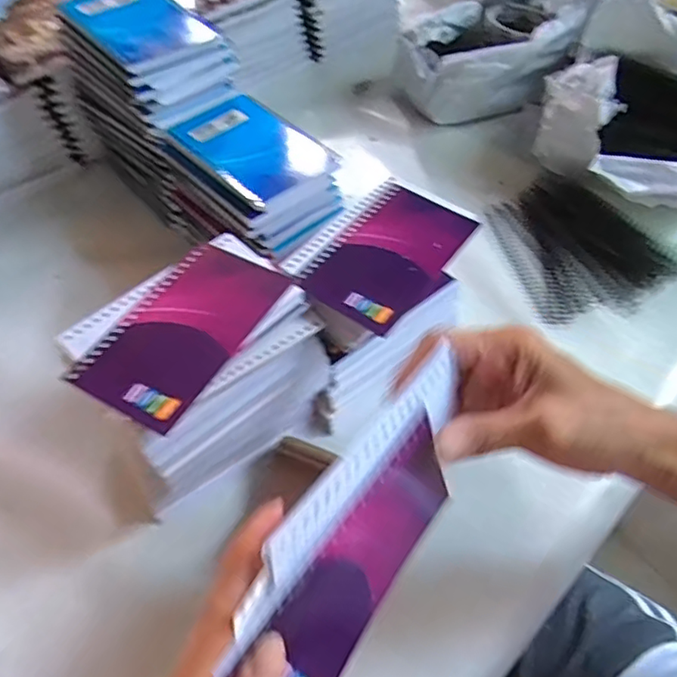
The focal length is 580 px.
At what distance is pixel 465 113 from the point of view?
2.162 feet

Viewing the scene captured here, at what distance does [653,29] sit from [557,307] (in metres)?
0.340

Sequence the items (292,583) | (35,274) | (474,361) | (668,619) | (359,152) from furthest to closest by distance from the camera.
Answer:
(359,152) → (35,274) → (668,619) → (474,361) → (292,583)

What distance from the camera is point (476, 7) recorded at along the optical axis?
2.132ft

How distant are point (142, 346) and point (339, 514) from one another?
0.610 ft

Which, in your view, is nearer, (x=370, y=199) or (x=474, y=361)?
(x=474, y=361)

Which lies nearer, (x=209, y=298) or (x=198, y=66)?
(x=209, y=298)

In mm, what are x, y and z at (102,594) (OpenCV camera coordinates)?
(-148, 161, 379)

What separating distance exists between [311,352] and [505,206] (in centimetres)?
31.2

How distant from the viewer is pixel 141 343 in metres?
0.359

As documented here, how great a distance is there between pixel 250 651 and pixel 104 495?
0.806 ft

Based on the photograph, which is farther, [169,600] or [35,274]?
[35,274]

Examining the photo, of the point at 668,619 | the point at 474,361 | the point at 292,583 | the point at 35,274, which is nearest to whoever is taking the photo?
the point at 292,583

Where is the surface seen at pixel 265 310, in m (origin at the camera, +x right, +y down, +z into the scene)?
(-0.046, -0.018, 0.371)

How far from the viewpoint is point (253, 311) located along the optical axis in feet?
1.211

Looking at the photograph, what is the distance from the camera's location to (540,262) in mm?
540

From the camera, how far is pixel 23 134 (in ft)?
1.889

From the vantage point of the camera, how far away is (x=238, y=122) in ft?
1.640

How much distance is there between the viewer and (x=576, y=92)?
53.8 cm

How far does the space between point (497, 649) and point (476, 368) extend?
0.191m

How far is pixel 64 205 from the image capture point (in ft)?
2.011

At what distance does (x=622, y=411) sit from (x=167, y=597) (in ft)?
0.963

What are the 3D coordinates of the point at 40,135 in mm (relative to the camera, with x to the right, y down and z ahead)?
(-297, -204, 586)
